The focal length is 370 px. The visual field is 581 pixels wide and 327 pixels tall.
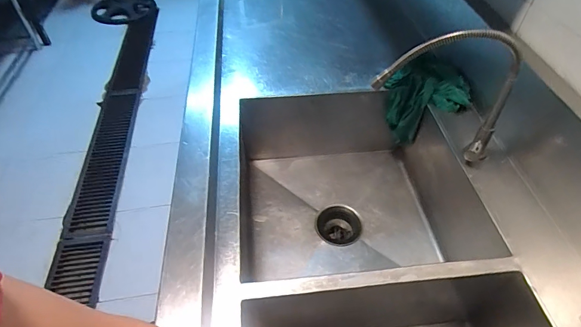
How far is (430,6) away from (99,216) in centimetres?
228.9

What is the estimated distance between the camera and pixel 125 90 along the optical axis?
6.590 feet

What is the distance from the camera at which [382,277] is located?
0.565 m

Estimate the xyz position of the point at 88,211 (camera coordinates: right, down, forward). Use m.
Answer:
(-1.322, 0.313, 2.399)

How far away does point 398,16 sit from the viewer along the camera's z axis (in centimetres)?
101.6

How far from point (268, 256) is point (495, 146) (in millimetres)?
532

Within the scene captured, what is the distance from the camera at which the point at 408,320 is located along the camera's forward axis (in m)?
0.712

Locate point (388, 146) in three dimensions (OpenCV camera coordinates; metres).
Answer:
(0.263, -0.046, 0.978)

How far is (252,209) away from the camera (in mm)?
902

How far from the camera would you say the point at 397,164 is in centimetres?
98.1

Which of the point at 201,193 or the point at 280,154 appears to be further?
the point at 280,154

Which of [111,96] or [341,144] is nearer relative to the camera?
[341,144]

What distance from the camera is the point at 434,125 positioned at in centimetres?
89.1

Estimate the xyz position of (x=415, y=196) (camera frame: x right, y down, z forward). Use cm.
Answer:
(32.1, 8.4, 93.6)

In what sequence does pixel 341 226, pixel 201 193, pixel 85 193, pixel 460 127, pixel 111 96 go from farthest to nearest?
1. pixel 85 193
2. pixel 111 96
3. pixel 341 226
4. pixel 460 127
5. pixel 201 193

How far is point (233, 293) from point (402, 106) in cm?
58.3

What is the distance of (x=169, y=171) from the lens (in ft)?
5.850

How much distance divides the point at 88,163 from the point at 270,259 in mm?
1978

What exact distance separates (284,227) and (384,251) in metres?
0.236

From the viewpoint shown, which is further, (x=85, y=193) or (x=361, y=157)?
(x=85, y=193)

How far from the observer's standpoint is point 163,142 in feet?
6.312

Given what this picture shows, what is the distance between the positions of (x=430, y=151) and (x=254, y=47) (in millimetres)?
560

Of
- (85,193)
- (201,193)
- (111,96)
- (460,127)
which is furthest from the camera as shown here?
(85,193)
